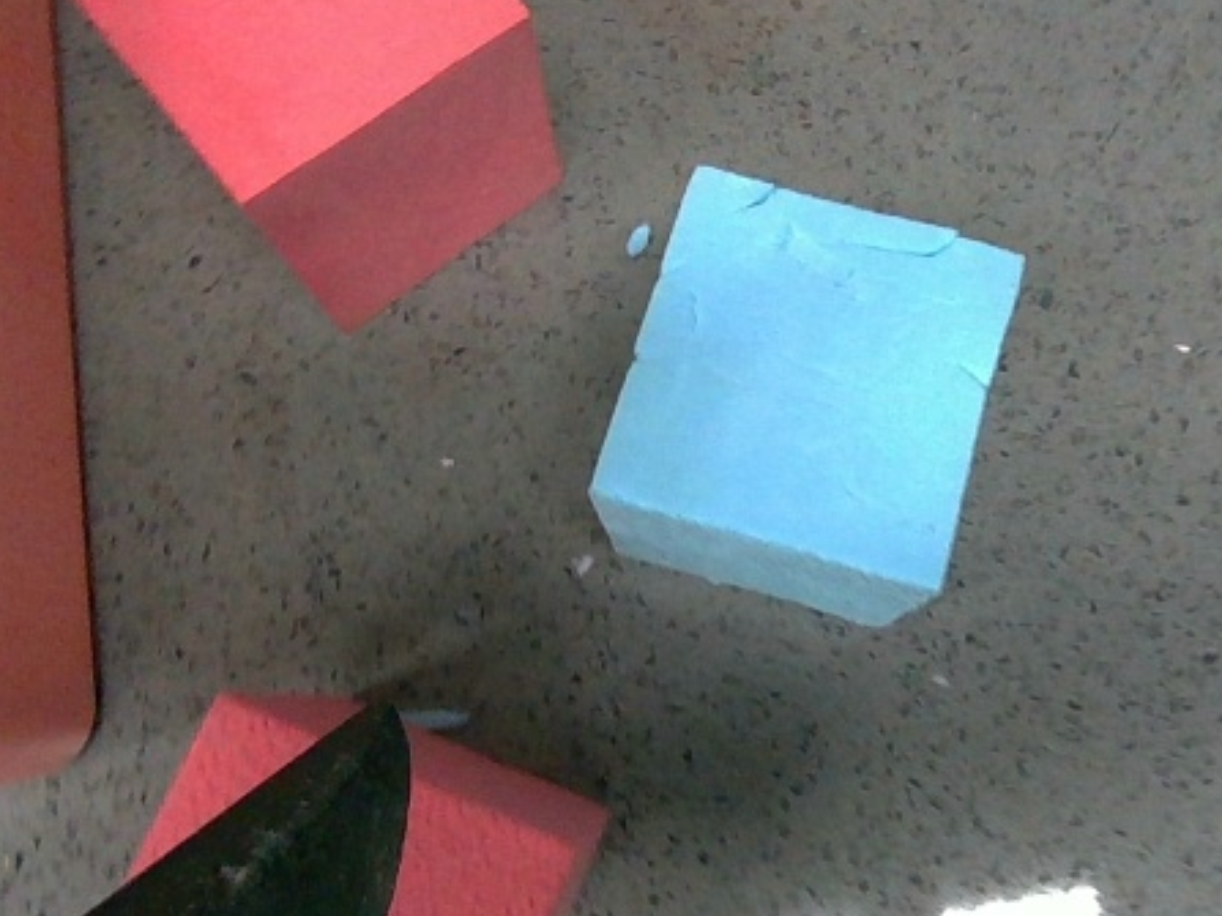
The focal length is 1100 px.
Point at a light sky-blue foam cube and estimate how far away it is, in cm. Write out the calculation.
Location: (796, 422)
Edges: (639, 350), (973, 445)
Span in the image = sqrt((973 - 639)^2 + (445 - 350)^2) = 347 px
True span: about 5.6 cm
Depth = focal length * true span / span in the image = 1100 * 5.6 / 347 = 17.8 cm
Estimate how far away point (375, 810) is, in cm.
9.2
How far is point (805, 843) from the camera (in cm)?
22.1
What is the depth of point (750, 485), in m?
0.173
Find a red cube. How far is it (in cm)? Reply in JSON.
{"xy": [315, 25], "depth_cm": 18.3}
